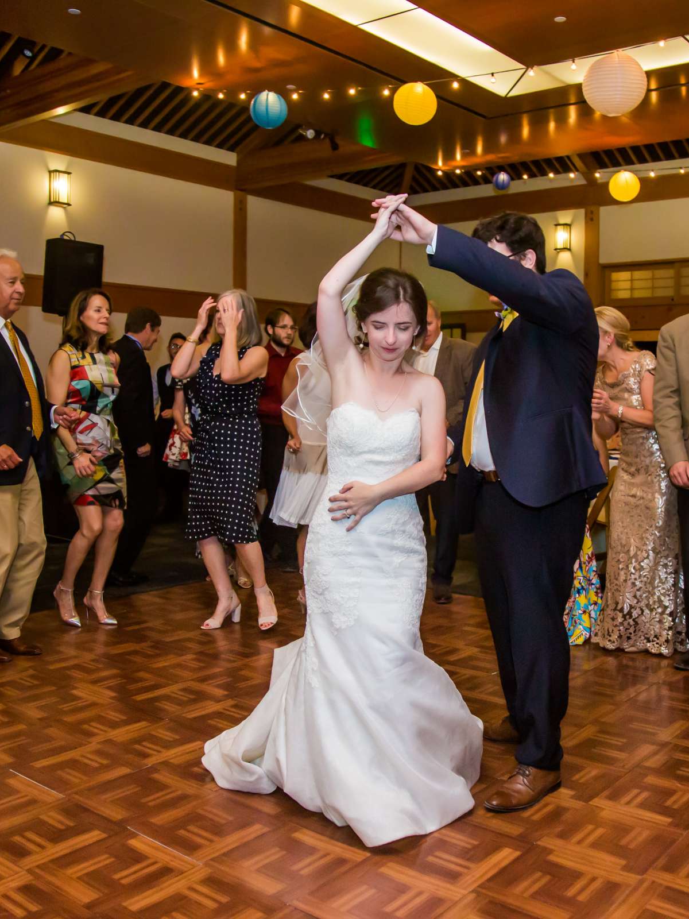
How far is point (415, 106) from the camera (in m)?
6.383
